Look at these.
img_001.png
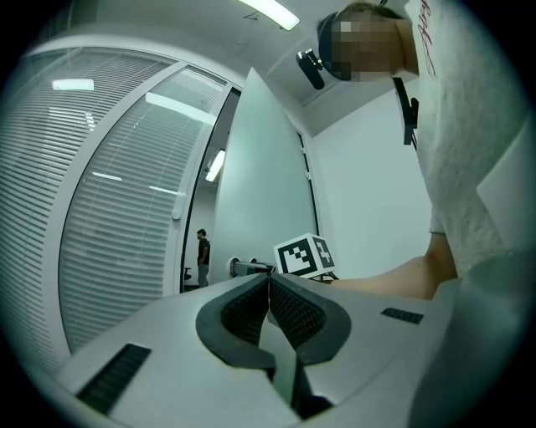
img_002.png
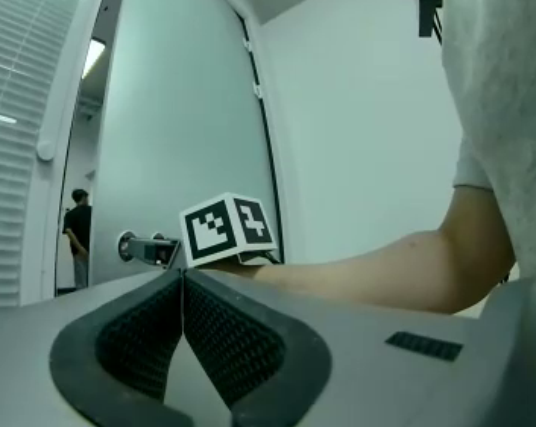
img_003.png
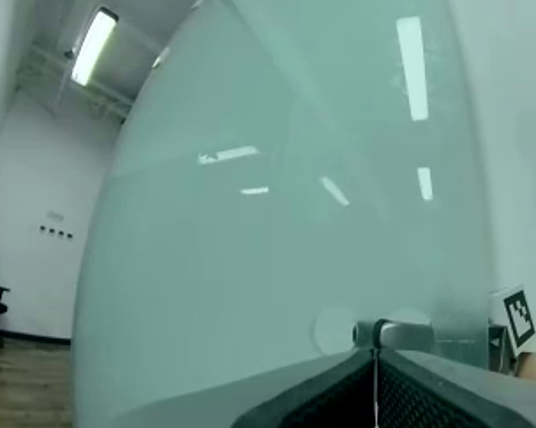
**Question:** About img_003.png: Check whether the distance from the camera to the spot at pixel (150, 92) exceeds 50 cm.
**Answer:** Yes

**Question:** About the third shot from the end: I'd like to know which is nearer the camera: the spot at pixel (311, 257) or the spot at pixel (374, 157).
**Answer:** The spot at pixel (311, 257), it seems.

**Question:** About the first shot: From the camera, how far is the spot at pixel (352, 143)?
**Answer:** It's 100.1 cm away.

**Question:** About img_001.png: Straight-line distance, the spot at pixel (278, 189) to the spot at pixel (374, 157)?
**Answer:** ~91.1 cm

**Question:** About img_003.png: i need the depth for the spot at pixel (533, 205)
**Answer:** Close to 25.1 cm.

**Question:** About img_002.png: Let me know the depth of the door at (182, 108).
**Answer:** 56.1 cm or so.

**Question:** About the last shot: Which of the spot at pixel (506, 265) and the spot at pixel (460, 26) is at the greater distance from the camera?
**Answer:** The spot at pixel (460, 26), by depth.

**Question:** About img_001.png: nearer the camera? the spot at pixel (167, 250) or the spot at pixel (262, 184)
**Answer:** Should be the spot at pixel (167, 250).

